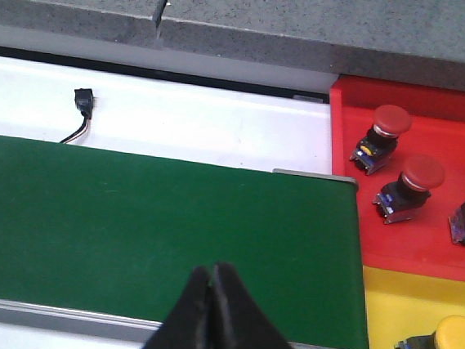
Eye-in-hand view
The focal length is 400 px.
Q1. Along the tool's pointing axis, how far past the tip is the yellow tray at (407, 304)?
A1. 216 millimetres

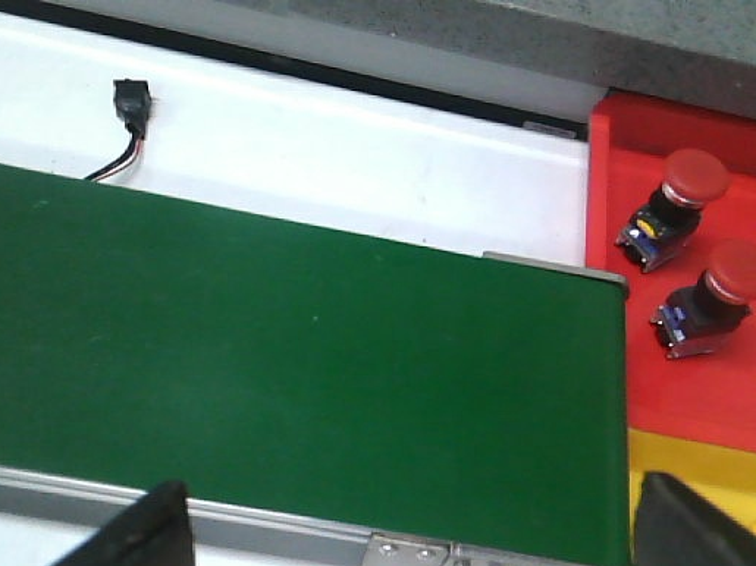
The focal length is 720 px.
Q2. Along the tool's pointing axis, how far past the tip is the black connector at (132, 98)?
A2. 385 millimetres

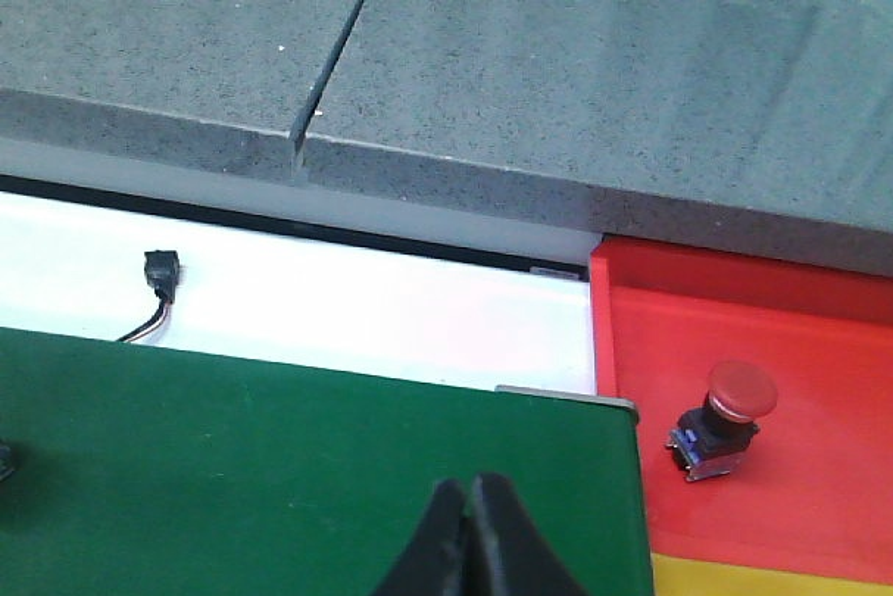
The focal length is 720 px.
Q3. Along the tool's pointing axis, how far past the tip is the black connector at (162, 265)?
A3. 379 millimetres

